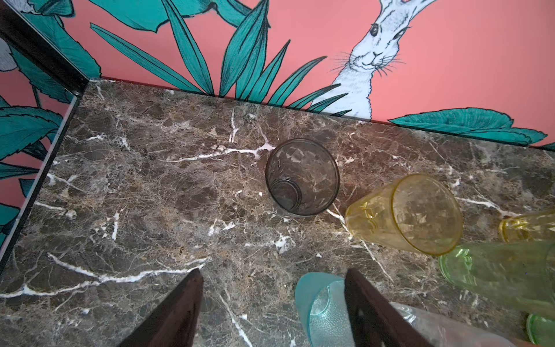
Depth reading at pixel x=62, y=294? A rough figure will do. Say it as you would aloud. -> twenty-eight centimetres
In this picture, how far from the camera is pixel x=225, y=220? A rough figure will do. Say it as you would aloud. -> thirty-three centimetres
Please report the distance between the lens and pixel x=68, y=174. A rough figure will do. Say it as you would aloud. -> thirty-two centimetres
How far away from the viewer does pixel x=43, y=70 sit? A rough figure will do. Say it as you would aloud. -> thirty-four centimetres
